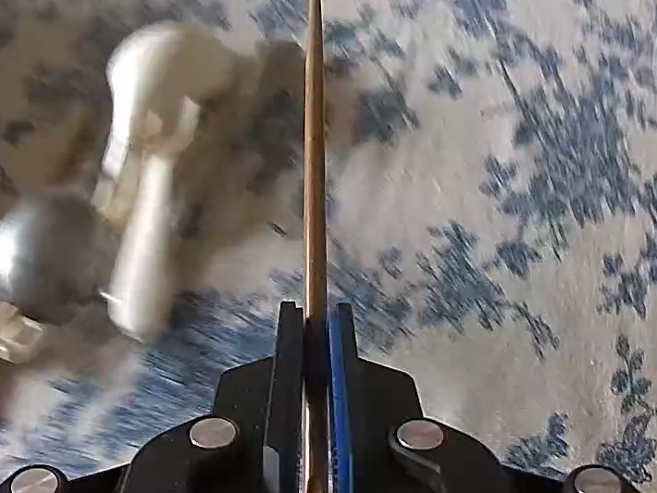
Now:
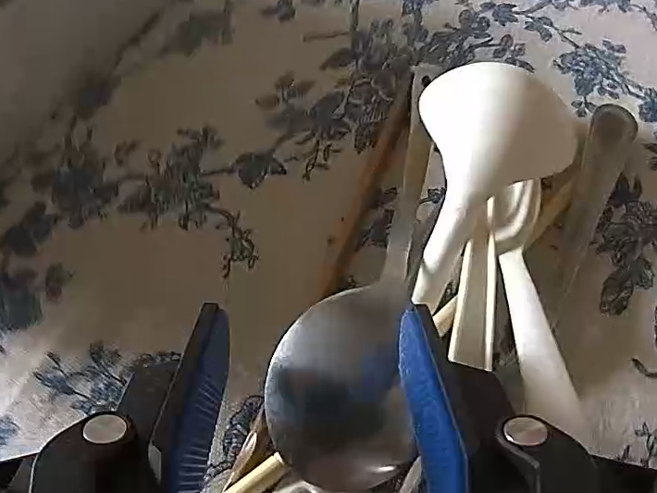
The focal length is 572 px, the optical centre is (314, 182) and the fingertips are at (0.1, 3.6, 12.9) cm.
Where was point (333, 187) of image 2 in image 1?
[63, 134]
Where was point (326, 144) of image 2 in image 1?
[63, 106]
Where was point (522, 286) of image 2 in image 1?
[153, 174]
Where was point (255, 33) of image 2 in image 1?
[29, 35]
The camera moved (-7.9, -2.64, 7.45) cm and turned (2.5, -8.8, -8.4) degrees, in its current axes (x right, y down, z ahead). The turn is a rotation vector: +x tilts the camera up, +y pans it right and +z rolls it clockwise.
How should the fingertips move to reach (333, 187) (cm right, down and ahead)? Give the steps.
Match in image 1: (63, 134)
Lens distortion: too large to triangulate
Depth: about 18.6 cm
Right of the camera = (x - centre x) * depth / focal length = (333 - 314) * 18.6 / 572 = 0.6 cm
Down from the camera = (y - centre y) * depth / focal length = (187 - 182) * 18.6 / 572 = 0.2 cm
From the fingertips = (right, down, depth) - fingertips = (0.6, 0.2, 18.6) - (0.1, 3.6, 12.9) = (0.5, -3.4, 5.7) cm
Would the fingertips close on that exact spot? no
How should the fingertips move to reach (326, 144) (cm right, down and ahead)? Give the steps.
Match in image 1: (63, 106)
Lens distortion: too large to triangulate
Depth: about 19.8 cm
Right of the camera = (x - centre x) * depth / focal length = (326 - 314) * 19.8 / 572 = 0.4 cm
Down from the camera = (y - centre y) * depth / focal length = (144 - 182) * 19.8 / 572 = -1.3 cm
From the fingertips = (right, down, depth) - fingertips = (0.4, -1.3, 19.8) - (0.1, 3.6, 12.9) = (0.3, -4.9, 6.9) cm
Would the fingertips close on that exact spot? no
